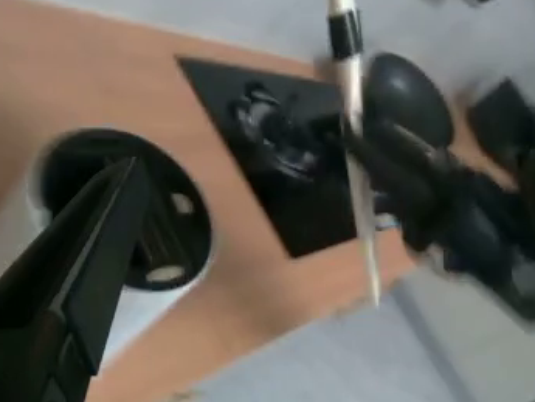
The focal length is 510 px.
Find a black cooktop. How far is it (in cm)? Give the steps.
Position in the image: (275, 110)
Opposite edges: (254, 70), (351, 238)
Size in the image = √((351 − 254)² + (238 − 70)²) = 194 px
Actual size ≈ 39.5 cm
Depth = focal length × actual size ÷ size in the image = 510 × 39.5 ÷ 194 = 103.8 cm
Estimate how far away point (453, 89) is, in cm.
190.3
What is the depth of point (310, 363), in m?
1.773
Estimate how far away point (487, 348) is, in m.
2.095
